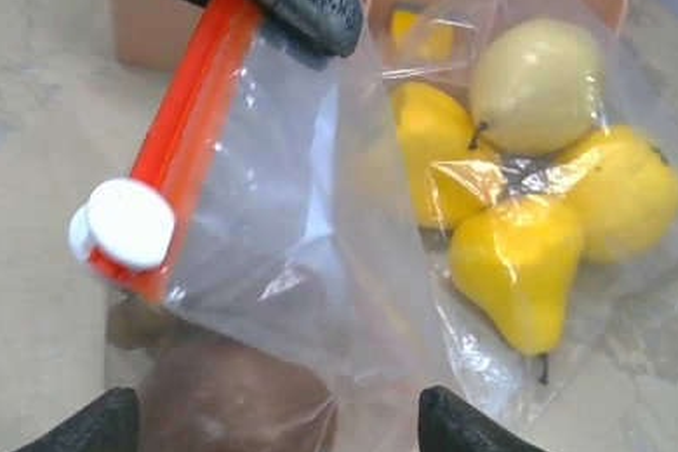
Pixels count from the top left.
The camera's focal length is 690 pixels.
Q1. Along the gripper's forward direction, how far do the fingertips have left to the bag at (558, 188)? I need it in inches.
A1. 8.7 in or so.

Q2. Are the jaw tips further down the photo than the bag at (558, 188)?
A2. Yes.

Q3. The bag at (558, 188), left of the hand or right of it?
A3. Right, as far as I can tell.

